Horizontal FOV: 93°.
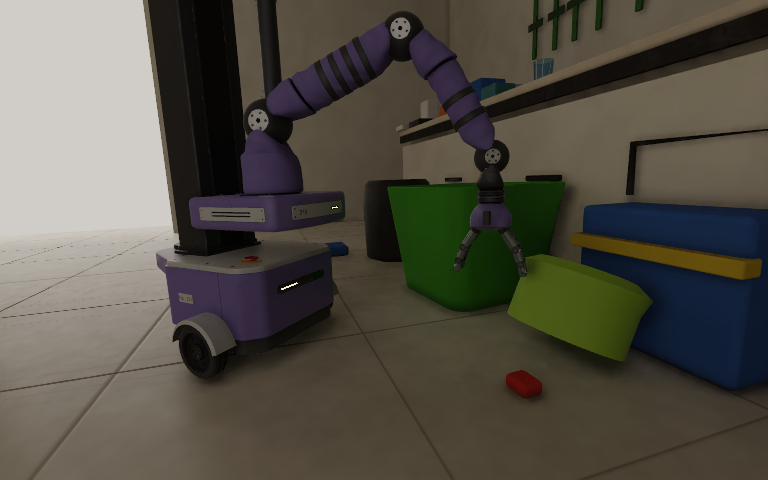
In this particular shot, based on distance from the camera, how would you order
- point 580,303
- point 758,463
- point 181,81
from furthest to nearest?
point 181,81, point 580,303, point 758,463

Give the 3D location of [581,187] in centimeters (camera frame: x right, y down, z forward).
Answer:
(64.6, -17.2, 119.1)

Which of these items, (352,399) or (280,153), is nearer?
(352,399)

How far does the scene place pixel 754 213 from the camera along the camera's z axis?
2.268ft

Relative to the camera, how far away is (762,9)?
2.442 ft

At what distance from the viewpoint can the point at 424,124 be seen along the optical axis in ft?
7.734

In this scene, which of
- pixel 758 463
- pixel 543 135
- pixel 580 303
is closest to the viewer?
pixel 758 463

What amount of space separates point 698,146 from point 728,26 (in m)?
0.253

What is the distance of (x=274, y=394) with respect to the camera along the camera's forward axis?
75.1 centimetres

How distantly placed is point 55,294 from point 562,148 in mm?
2086

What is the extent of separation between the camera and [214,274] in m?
0.812

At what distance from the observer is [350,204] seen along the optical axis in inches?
149.17

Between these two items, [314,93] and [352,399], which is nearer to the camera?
[352,399]

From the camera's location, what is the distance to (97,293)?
1523mm

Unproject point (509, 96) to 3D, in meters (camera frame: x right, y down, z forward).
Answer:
(0.525, -0.600, 1.524)

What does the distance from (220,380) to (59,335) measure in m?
0.676

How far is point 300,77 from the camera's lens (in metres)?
0.817

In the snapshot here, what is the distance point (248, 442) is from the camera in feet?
2.017

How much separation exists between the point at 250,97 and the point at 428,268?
9.507ft

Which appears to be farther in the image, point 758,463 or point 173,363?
point 173,363

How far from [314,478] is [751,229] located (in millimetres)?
847

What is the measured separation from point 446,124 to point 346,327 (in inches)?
55.89

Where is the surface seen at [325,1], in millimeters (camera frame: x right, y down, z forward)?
(-551, -2246, 3430)
